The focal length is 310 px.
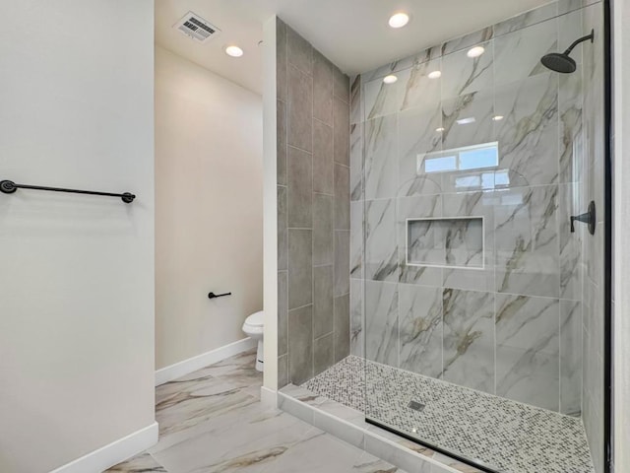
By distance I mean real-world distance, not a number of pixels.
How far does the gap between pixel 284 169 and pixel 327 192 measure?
0.54 meters

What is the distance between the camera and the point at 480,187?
6.80ft

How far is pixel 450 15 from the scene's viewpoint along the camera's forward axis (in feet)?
6.63

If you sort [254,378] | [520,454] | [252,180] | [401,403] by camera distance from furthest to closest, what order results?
[252,180] > [254,378] > [401,403] > [520,454]

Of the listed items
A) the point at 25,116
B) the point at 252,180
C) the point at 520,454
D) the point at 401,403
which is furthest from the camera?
the point at 252,180

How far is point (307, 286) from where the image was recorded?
7.64ft

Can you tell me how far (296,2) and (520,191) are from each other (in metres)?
1.84

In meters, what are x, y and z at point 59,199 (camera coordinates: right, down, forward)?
(-1.15, -0.17, 1.38)

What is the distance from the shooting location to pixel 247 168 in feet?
10.1

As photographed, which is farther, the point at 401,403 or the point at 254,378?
the point at 254,378

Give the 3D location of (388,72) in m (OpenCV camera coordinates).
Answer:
(0.62, -1.38, 2.58)

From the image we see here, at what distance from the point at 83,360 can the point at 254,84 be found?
2.59 metres

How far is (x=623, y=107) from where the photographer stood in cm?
99

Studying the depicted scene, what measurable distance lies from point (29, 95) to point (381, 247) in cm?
229

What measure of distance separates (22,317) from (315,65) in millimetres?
2380

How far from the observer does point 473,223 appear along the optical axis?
2115 mm

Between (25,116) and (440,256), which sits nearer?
(25,116)

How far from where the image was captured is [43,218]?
133cm

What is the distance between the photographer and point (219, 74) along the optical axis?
9.03 feet

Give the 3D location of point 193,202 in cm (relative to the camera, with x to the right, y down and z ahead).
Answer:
(-104, -29, 261)

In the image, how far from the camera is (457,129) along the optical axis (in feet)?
7.08

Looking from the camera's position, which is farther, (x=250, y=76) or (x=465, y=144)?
(x=250, y=76)

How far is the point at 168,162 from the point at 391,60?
2.00 metres
